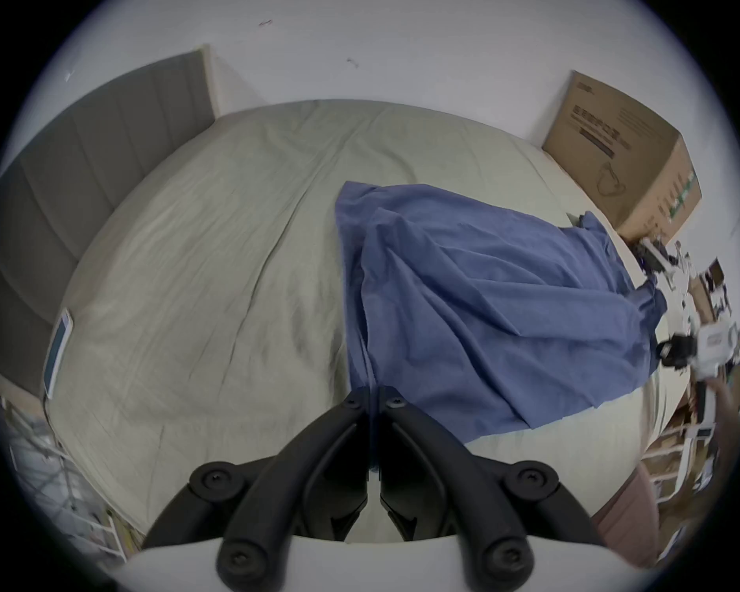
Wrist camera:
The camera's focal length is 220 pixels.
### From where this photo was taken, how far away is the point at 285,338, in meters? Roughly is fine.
0.16 meters

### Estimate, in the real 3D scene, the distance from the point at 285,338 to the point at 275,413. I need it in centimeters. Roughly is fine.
6 centimeters

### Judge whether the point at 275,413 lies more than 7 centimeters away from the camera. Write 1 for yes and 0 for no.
1

